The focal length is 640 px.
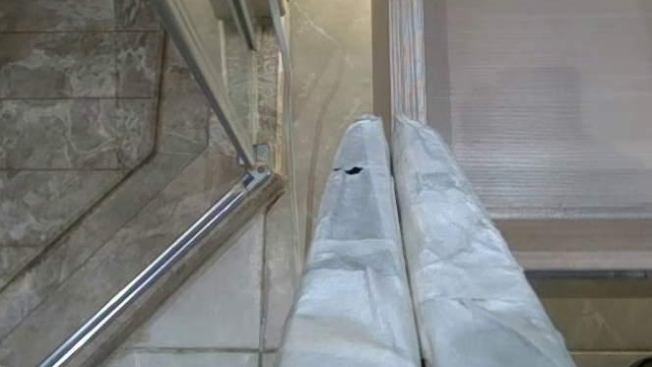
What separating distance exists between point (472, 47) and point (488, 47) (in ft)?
0.035

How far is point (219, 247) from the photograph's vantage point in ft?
2.183

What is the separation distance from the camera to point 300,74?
2.353 ft

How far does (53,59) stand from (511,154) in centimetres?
52.1

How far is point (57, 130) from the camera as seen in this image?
0.682m

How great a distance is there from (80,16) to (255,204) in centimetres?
29.7

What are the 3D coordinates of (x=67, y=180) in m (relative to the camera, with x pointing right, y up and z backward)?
(-0.269, 0.003, -0.667)

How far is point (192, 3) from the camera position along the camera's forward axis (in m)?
0.422

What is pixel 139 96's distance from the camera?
0.689 metres

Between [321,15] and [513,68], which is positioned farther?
[321,15]

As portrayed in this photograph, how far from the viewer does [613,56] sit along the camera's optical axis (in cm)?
43.1

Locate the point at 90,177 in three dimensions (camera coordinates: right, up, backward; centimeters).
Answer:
(-24.5, 0.6, -66.8)

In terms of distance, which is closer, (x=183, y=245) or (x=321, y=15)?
(x=183, y=245)

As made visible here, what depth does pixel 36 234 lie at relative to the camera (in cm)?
65.4

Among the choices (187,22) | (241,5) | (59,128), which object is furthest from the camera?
(59,128)

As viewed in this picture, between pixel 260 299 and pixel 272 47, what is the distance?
0.873ft

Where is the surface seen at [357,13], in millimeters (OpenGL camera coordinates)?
(35, 196, -733)

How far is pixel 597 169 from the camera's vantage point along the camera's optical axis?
1.360 feet

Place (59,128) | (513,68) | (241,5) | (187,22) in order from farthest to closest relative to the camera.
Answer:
(59,128) → (241,5) → (513,68) → (187,22)

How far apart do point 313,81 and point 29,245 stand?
343 mm

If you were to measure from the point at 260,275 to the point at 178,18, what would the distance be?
1.173ft

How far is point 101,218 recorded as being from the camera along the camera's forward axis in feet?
2.152
